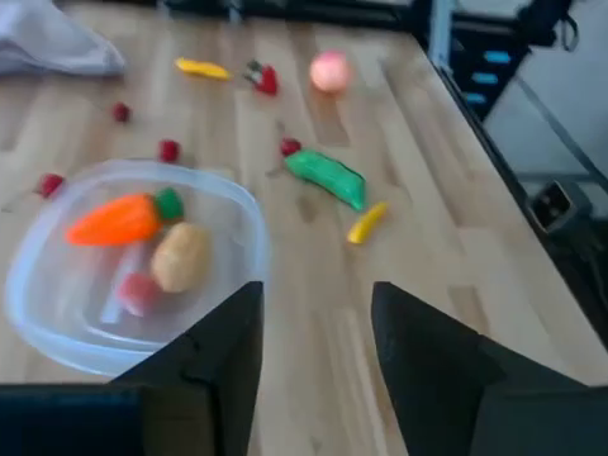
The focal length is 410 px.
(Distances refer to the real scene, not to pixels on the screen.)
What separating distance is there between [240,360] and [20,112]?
45.6cm

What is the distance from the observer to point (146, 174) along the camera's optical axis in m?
0.383

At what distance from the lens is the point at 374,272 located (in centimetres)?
36.7

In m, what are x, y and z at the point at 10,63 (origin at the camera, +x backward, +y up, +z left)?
(-0.430, 0.178, 0.319)

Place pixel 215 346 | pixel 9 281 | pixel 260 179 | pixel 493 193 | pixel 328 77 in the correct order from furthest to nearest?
pixel 328 77 → pixel 493 193 → pixel 260 179 → pixel 9 281 → pixel 215 346

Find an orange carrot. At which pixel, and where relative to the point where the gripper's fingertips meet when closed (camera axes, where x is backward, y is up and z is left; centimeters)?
(114, 218), offset (-19.6, 2.7, 15.0)

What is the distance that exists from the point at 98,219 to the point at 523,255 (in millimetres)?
393

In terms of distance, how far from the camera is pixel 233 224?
1.203ft

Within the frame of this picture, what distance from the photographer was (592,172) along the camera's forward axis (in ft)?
7.417

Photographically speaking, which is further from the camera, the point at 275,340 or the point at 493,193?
the point at 493,193

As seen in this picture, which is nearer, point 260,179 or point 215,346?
point 215,346

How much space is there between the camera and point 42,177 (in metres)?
0.358

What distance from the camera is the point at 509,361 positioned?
66 millimetres

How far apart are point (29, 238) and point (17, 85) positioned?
0.217 meters

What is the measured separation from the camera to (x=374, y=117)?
523mm

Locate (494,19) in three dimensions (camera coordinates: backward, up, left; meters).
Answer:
(-0.758, 0.379, -0.346)

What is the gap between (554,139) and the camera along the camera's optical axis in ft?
7.909

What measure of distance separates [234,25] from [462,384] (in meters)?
0.644
